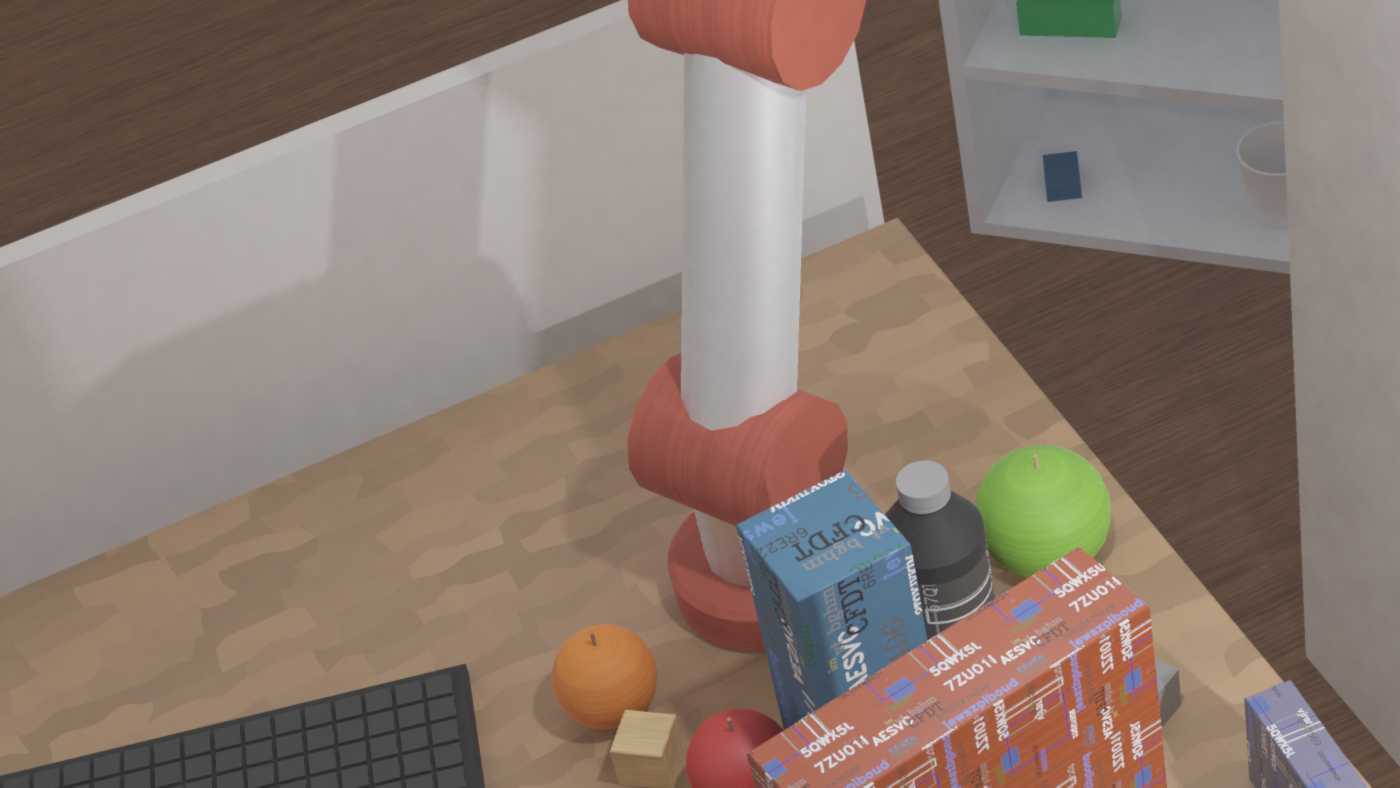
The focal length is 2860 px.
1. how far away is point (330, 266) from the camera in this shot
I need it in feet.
~6.3 ft
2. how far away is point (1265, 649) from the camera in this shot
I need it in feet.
~8.4 ft
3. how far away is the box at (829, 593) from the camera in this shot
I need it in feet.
~5.0 ft
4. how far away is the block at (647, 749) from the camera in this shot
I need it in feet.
~5.5 ft
